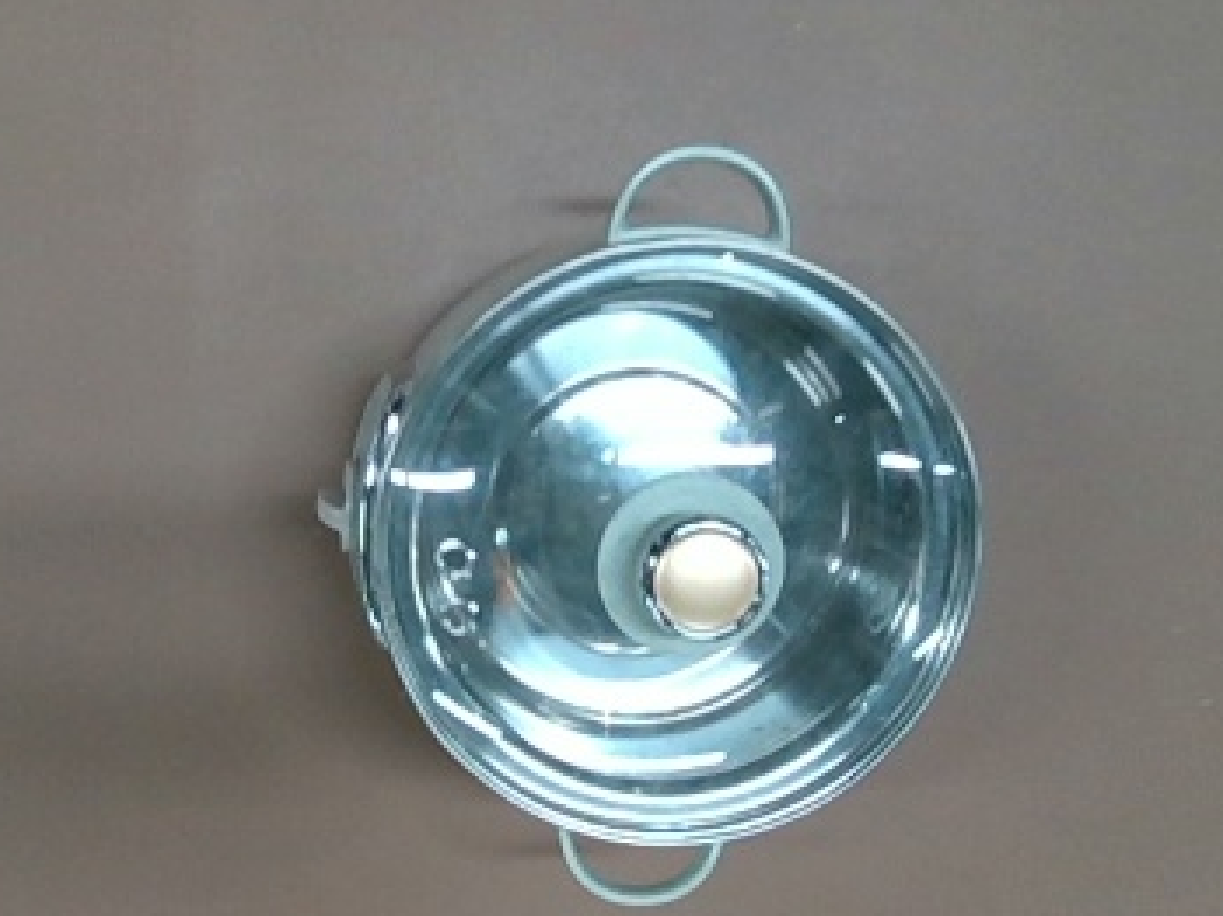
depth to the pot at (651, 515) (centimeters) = 49.0
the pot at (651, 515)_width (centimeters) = 24.0
